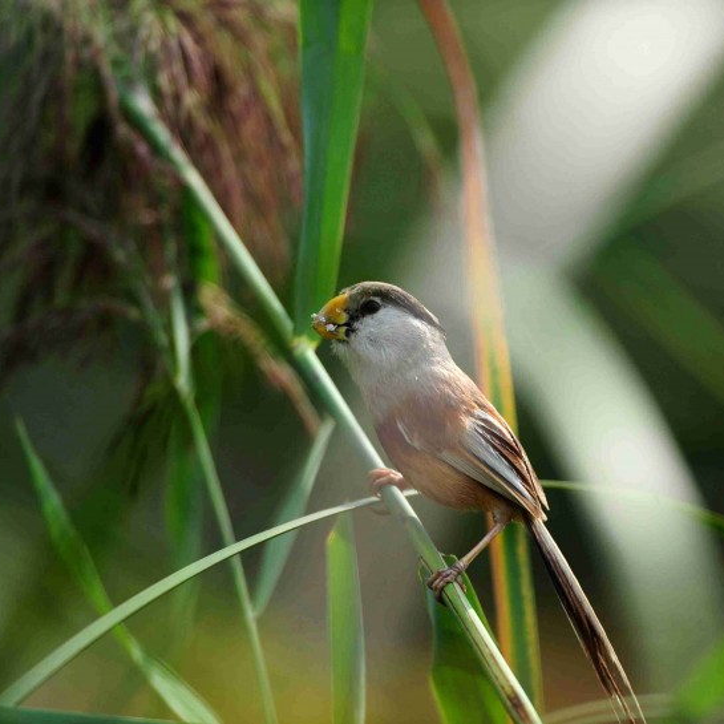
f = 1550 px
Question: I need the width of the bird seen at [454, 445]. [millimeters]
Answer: 47 millimeters

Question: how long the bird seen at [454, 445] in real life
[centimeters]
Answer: 17.0 centimeters

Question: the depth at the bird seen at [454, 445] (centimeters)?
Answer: 49.7 centimeters

